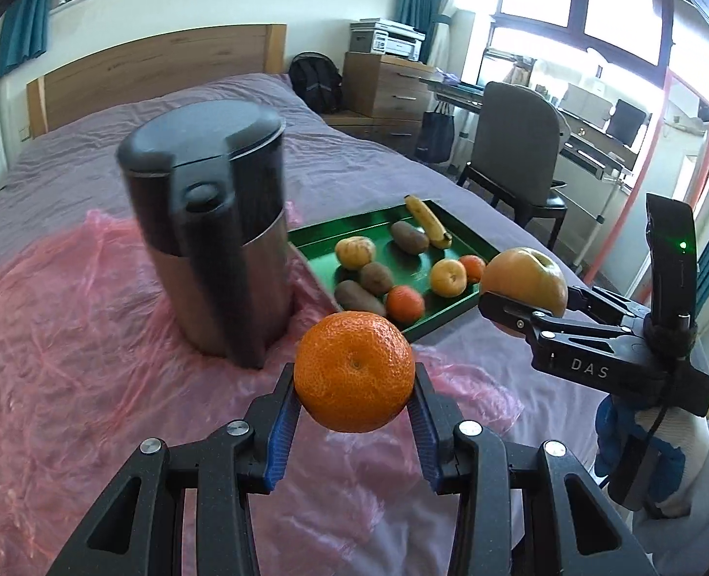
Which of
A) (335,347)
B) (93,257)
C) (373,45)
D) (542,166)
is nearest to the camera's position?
(335,347)

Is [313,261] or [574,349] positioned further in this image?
[313,261]

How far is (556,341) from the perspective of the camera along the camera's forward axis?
4.66 inches

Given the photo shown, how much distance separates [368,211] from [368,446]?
0.384 meters

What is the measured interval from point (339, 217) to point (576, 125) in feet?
5.192

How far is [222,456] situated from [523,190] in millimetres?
1250

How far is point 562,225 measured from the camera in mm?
1413

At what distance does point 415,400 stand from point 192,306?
219 mm

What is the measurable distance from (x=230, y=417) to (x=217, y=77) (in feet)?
5.600

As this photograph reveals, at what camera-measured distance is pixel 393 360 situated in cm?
9.6

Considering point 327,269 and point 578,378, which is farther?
point 327,269

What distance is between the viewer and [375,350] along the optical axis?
95 mm

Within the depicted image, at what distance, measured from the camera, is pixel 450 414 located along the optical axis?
0.268 feet

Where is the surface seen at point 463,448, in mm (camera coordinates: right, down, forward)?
(30, 43, 69)

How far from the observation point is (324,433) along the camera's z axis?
22.8 cm

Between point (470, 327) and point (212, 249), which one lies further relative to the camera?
point (470, 327)

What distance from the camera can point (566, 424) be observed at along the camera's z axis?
25.3cm

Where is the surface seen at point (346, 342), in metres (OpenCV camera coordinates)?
(-0.003, 0.017, 0.094)

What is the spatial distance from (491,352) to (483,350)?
0.011 meters

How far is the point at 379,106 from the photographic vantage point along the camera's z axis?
155.2 centimetres

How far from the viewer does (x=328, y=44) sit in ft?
4.686

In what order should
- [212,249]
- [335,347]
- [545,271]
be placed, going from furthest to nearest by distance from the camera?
[545,271] > [212,249] > [335,347]

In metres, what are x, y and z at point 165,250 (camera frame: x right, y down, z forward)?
(-0.141, -0.028, 0.191)
